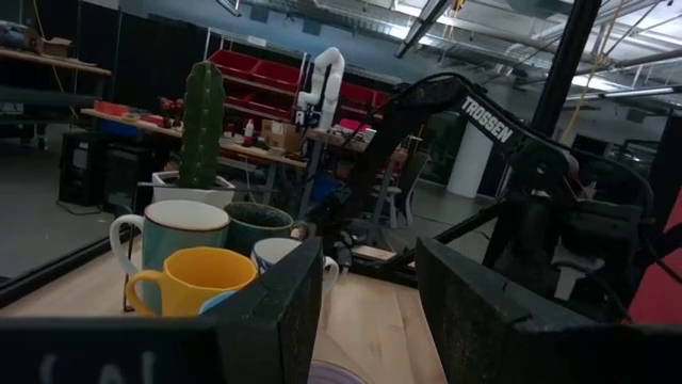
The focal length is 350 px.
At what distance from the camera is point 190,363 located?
0.035 metres

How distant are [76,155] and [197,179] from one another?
3021 millimetres

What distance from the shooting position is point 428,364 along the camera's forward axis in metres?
0.525

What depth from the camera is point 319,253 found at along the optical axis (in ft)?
0.309

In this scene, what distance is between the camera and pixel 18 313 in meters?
0.413

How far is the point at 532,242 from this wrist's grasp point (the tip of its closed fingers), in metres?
0.414

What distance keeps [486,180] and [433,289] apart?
5712 millimetres

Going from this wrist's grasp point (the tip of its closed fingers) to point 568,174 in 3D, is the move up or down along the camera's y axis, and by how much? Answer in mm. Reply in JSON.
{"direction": "up", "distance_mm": 46}

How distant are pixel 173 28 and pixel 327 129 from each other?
3168 millimetres

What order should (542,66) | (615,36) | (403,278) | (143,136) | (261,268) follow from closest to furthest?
(261,268) → (403,278) → (143,136) → (615,36) → (542,66)

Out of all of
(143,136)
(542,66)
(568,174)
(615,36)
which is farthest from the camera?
(542,66)

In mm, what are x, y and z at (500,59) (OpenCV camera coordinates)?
(2255, -1957, 4922)

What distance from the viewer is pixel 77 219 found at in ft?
8.657

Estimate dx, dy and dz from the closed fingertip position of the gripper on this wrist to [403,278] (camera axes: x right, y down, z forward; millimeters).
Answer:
(125, 169, 669)

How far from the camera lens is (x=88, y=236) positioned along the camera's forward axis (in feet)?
8.025

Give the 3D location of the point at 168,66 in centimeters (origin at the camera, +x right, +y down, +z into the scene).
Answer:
(-227.3, -167.7, 446.0)

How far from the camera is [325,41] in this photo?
516.0 centimetres

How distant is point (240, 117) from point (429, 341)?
3459 mm

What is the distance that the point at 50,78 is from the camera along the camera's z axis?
3702mm

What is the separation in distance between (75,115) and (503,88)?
559.2cm

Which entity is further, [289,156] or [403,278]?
[289,156]

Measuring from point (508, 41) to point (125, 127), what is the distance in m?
4.643

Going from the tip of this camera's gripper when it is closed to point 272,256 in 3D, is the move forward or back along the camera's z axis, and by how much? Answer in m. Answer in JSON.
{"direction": "forward", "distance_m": 0.272}

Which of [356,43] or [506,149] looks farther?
[356,43]

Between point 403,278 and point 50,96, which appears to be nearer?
point 403,278

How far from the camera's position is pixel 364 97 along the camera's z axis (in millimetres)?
3719

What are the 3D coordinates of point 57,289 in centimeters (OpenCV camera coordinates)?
(-39.3, 12.9, 46.8)
